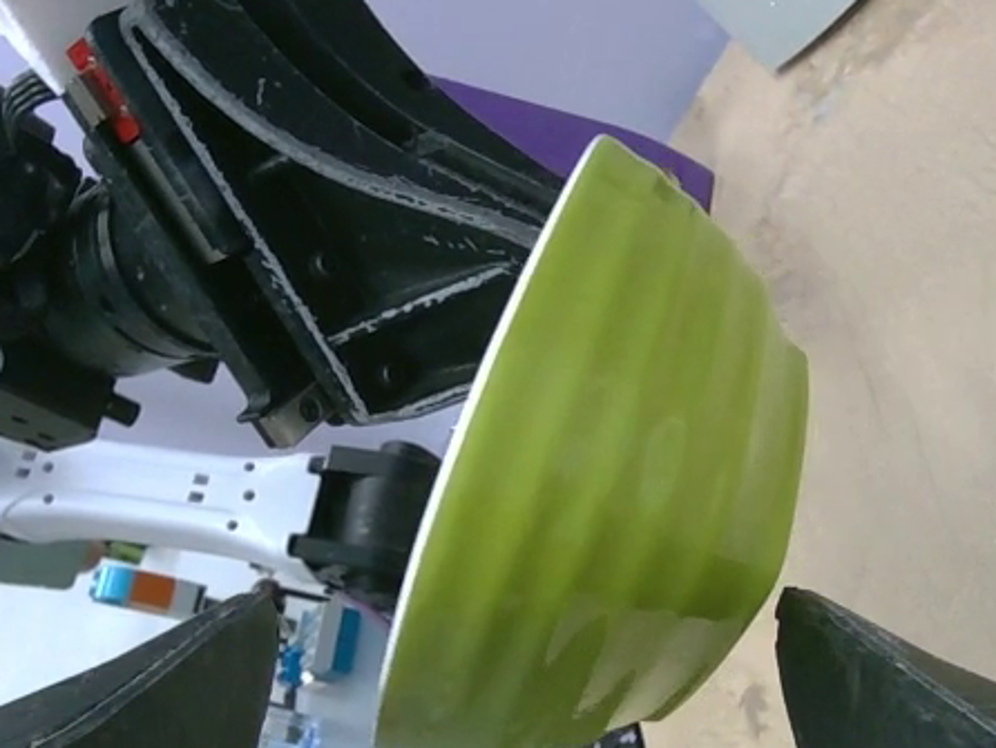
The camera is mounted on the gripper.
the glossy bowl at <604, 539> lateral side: right
